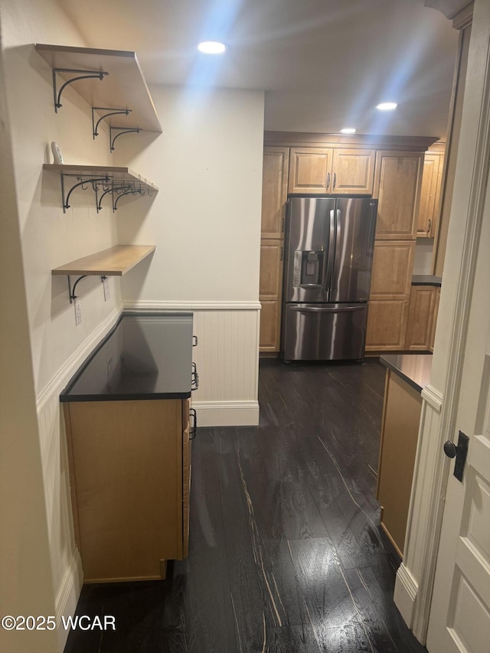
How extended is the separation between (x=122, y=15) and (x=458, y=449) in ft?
7.01

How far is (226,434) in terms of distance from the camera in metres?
3.30

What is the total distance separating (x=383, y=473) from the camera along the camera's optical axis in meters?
2.26

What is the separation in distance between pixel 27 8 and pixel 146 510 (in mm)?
1877

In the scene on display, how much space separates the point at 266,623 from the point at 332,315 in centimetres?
341

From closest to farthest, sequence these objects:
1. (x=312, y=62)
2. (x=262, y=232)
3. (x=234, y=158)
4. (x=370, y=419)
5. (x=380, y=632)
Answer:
(x=380, y=632) < (x=312, y=62) < (x=234, y=158) < (x=370, y=419) < (x=262, y=232)

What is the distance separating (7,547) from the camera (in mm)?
1507

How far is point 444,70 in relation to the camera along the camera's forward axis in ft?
8.12

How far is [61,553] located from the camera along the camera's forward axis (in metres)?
1.70

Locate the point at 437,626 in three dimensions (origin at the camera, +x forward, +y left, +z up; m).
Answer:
(1.57, -0.68, -1.06)

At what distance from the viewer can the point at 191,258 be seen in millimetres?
3170

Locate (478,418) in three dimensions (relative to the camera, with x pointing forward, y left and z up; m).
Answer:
(1.33, -0.70, -0.28)

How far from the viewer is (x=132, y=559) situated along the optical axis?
76.0 inches

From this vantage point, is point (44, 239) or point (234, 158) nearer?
point (44, 239)

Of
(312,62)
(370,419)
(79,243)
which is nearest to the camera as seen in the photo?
(79,243)

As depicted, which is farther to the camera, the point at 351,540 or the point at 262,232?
the point at 262,232

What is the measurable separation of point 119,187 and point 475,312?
1945 mm

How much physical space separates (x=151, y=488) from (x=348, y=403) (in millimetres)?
2444

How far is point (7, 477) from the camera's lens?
1477mm

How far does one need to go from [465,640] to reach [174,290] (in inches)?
98.7

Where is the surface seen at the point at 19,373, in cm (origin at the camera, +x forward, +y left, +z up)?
(141, 71, -15)

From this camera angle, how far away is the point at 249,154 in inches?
121

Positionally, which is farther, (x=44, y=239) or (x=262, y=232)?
(x=262, y=232)
